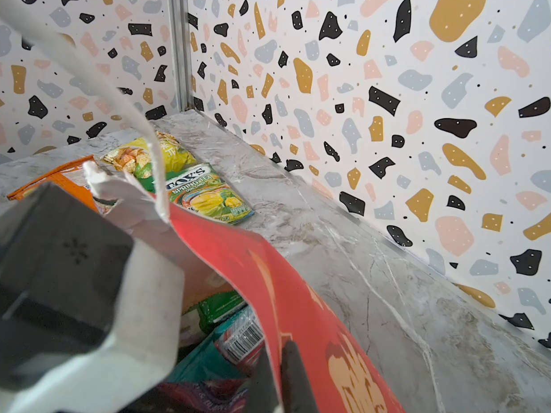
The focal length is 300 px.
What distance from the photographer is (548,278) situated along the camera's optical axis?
0.40m

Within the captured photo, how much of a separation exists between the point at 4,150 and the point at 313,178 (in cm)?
61.8

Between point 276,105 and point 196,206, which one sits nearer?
point 196,206

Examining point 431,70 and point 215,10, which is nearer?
point 431,70

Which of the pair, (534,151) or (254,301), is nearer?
(254,301)

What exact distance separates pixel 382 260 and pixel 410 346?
0.13 meters

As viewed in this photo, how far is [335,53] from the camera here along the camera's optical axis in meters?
0.47

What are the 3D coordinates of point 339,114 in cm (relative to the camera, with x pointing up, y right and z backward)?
(15.3, 11.2, -51.6)

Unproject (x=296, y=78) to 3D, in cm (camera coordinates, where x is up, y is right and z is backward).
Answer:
(22.4, 3.9, -54.5)

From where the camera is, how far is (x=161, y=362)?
68mm

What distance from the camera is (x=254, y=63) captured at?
600 mm

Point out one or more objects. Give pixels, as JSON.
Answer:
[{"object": "paper bag", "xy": [302, 292]}]

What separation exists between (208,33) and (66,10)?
26.8cm

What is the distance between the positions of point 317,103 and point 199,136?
11.51 inches

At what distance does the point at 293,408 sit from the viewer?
0.07 metres

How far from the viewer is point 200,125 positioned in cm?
72.0

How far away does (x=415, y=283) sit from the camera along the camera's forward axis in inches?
18.04

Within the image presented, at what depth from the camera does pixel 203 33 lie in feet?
2.19
